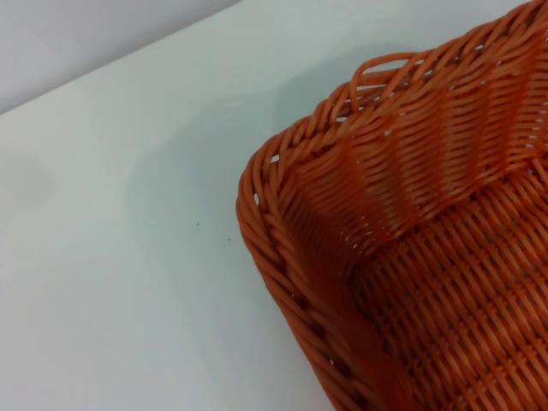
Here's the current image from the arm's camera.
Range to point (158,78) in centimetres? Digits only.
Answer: 32.8
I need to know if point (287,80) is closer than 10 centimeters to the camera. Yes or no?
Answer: no
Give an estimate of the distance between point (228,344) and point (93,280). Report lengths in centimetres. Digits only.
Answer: 8.0
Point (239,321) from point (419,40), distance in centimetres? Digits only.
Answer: 20.1
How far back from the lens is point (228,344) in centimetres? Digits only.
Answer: 25.9
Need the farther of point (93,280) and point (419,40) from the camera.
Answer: point (419,40)
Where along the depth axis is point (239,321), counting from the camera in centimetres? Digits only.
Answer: 26.2
